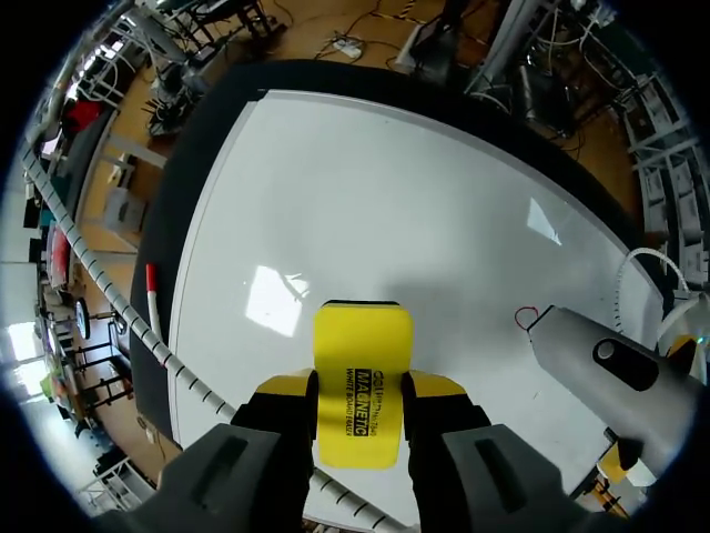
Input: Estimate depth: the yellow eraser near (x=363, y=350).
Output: Maybe 9.8 cm.
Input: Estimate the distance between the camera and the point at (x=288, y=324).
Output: Around 21.1 cm.
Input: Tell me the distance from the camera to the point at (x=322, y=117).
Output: Somewhere near 20.9 cm.
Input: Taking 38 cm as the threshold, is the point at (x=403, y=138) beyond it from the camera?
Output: No
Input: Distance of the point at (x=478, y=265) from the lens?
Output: 19.7 cm or so.
